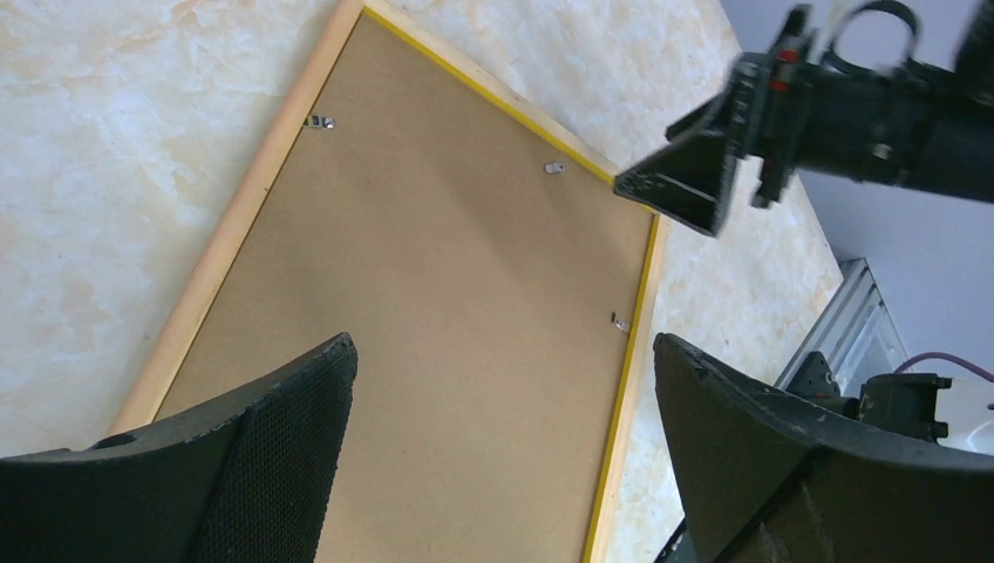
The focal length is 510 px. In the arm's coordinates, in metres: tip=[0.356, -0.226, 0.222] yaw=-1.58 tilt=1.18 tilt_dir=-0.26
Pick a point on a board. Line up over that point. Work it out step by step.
Board: pixel (443, 251)
Going straight down, the gripper lands at: (340, 377)
Offset right in the picture ≈ 0.065 m
Offset up in the picture ≈ 0.093 m
Picture right, in the arm's axes = (cos(yaw), sin(yaw)) = (cos(-1.58), sin(-1.58)) = (-0.009, -1.000)
Picture up, in the arm's axes = (-sin(yaw), cos(yaw)) = (1.000, -0.009)
Move = offset right × picture right + offset up × picture up = 0.065 × (-0.009, -1.000) + 0.093 × (1.000, -0.009) = (0.092, -0.066) m
Target = tip + move = (0.356, -0.226) + (0.092, -0.066) = (0.448, -0.292) m
Distance to move = √(0.092² + (-0.066)²) = 0.113 m
Lined up to begin with (within 0.02 m)? 0.113 ≥ 0.02, so no
